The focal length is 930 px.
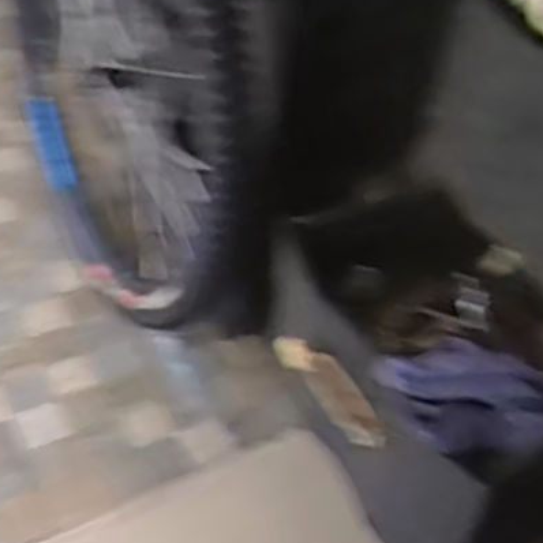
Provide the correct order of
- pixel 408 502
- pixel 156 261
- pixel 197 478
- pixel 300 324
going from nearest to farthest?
1. pixel 408 502
2. pixel 300 324
3. pixel 197 478
4. pixel 156 261

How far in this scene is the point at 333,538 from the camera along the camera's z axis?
1133mm

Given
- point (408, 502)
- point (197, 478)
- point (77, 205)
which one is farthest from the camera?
point (77, 205)

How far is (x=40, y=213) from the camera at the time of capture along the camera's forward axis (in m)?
1.63

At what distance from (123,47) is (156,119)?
0.14 m

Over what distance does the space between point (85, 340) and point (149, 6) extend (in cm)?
49.1

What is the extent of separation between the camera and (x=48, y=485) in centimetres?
124.0

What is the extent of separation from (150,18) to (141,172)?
21.4 centimetres

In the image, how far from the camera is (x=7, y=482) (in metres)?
1.25

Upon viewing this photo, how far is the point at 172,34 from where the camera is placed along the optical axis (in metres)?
1.26

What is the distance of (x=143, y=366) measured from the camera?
4.467 feet

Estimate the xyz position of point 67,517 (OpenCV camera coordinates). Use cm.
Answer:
(-25.9, 31.3, 120.2)

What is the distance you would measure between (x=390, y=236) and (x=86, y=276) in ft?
1.63

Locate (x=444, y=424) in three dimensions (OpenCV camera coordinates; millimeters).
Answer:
(121, 108, 655)

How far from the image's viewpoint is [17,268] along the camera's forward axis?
4.894 feet

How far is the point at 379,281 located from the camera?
0.78 meters

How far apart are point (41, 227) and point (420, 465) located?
3.521ft

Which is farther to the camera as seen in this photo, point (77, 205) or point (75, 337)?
point (77, 205)

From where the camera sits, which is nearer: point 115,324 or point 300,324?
point 300,324

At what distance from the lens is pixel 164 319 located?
131.8cm

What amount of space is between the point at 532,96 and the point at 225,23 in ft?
1.47

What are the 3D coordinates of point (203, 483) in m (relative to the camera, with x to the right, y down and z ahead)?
(-0.086, 0.270, 1.199)

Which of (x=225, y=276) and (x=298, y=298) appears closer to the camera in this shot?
(x=298, y=298)
